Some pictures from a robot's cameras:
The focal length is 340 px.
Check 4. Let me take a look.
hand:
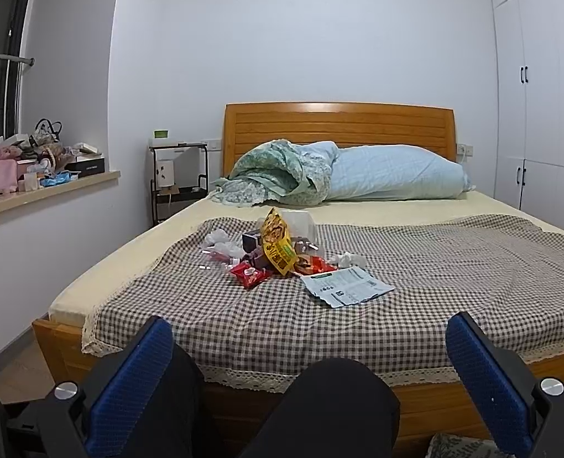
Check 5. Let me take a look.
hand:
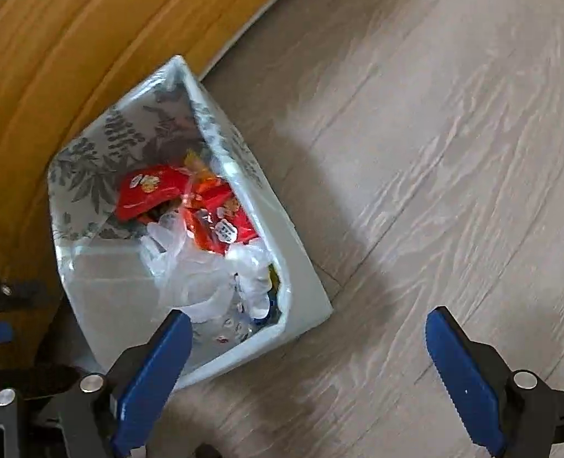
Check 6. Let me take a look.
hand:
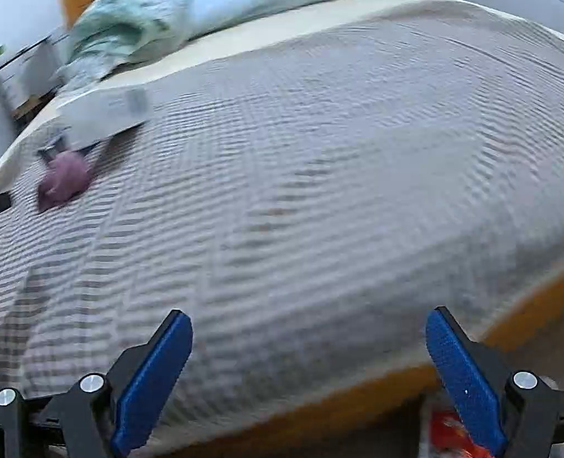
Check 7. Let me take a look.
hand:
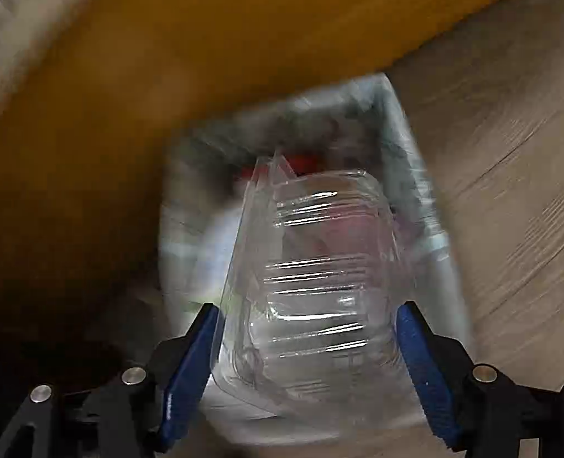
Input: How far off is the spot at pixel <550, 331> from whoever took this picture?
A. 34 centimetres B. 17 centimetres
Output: A
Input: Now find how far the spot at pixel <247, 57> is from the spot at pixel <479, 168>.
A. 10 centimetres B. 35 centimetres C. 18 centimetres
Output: B
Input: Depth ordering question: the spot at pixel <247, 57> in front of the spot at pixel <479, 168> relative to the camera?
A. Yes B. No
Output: A
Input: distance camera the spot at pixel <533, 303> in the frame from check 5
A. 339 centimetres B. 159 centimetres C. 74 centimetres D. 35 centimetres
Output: D
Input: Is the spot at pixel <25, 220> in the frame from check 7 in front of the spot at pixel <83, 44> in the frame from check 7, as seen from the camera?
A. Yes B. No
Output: B
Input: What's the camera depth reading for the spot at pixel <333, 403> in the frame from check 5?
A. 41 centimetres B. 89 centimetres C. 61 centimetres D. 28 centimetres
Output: A
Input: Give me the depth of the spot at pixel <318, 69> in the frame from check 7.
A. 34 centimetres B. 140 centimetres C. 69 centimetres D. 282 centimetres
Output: A
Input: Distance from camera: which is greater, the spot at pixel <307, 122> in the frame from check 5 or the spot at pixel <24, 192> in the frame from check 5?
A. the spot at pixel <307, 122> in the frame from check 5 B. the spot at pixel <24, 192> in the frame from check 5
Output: A
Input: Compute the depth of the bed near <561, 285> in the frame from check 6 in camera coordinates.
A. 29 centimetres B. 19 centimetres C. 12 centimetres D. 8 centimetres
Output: A
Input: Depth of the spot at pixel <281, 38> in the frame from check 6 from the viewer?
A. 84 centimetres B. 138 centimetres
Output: A
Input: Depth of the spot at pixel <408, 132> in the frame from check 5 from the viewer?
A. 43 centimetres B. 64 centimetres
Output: A
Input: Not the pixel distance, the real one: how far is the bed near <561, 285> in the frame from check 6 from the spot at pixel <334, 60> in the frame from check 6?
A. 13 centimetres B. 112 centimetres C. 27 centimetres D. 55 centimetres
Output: D
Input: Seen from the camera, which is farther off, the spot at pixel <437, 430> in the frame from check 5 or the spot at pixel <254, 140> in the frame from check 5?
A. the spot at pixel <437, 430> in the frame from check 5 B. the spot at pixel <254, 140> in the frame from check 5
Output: B
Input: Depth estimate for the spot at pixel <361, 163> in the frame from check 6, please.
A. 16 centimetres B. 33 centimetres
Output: B
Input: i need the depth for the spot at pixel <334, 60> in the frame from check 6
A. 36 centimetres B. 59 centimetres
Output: B
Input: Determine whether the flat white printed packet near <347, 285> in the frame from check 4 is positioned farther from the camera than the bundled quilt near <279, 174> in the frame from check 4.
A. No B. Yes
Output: A
